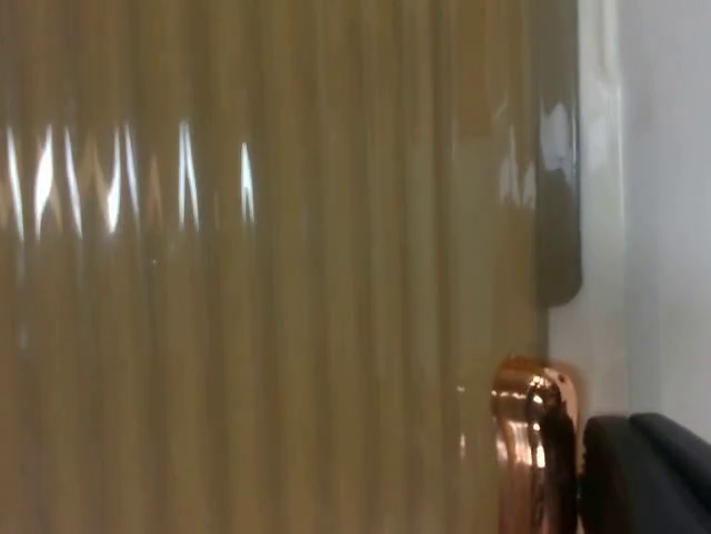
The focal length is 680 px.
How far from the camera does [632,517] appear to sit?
86 millimetres

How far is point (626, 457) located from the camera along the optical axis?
0.329ft

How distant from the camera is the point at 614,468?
0.10 meters

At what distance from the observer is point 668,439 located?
0.345 ft

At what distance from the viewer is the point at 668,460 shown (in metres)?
0.10

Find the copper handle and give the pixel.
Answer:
(532, 445)

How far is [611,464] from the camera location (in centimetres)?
10.2
